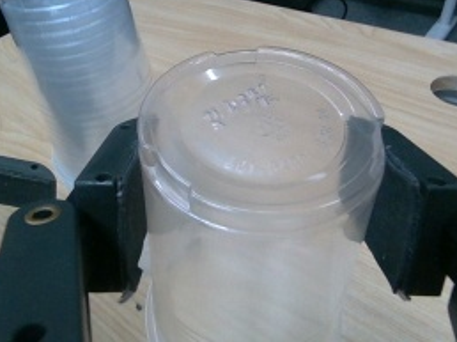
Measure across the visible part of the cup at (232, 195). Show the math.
Real size ~ 4.4 cm
Edges: (146, 198), (374, 192)
Size in pixels = sqrt((374 - 146)**2 + (198 - 192)**2) = 228 px
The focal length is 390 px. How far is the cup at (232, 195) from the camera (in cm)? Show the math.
Distance from the camera = focal length * real size / size in pixels = 390 * 4.4 / 228 = 7.5 cm
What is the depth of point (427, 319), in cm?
21.3
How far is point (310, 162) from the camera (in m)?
0.07
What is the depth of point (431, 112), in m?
0.34
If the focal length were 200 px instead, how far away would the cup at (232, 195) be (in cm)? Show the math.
Distance from the camera = focal length * real size / size in pixels = 200 * 4.4 / 228 = 3.9 cm
